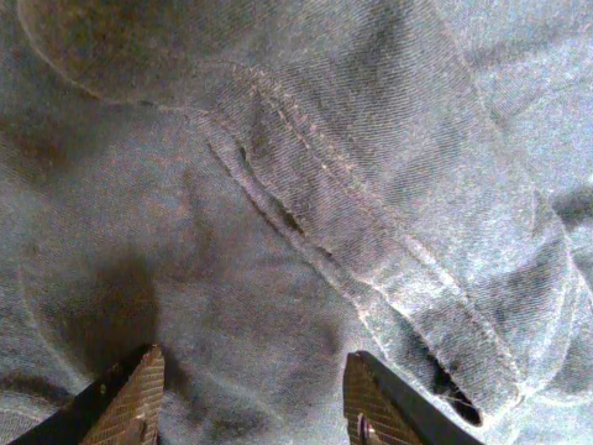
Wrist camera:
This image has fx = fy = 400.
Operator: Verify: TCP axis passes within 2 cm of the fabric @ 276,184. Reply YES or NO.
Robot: NO.
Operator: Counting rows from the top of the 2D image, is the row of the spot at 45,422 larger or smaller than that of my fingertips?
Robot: Larger.
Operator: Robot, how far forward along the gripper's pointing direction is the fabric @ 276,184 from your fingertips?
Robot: Approximately 0.03 m.
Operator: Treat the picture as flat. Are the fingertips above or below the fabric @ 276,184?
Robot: Below.
